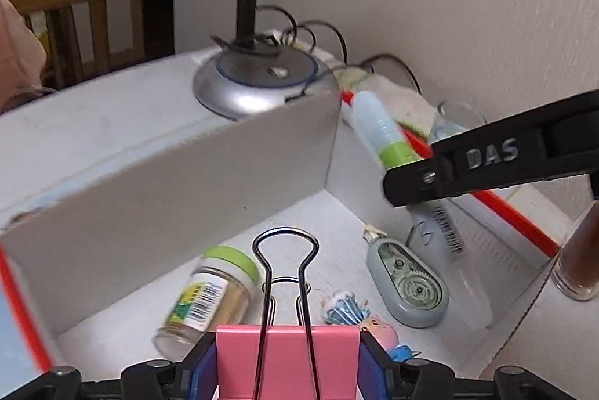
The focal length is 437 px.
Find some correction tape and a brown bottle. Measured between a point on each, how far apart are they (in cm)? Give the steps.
Correction tape: at (408, 281), depth ≈ 33.0 cm
Brown bottle: at (591, 252), depth ≈ 32.6 cm
Gap across the image ≈ 18.3 cm
Depth gap = 33.0 - 32.6 = 0.4 cm
Distance = √(gap across the image² + depth gap²) = √(18.3² + 0.4²) = 18.3 cm
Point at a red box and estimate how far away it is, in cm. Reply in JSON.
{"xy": [20, 299], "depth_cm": 18.5}
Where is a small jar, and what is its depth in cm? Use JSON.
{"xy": [208, 302], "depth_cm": 26.7}
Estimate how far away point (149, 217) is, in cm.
28.0
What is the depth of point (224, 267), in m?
0.283
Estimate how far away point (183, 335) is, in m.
0.254
